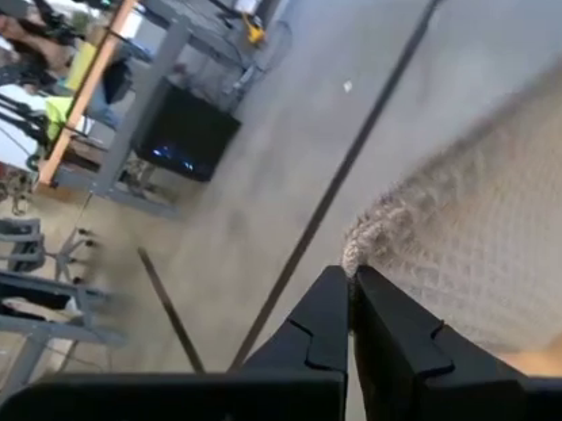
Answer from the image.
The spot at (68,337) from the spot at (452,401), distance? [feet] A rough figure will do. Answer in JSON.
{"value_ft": 11}
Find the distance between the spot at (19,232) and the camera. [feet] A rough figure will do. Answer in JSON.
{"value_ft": 13}
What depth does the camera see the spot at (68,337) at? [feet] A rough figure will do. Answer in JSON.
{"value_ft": 10}
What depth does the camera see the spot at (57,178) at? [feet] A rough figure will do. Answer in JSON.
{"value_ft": 9}
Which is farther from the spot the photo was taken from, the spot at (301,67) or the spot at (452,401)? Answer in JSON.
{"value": "spot at (301,67)"}
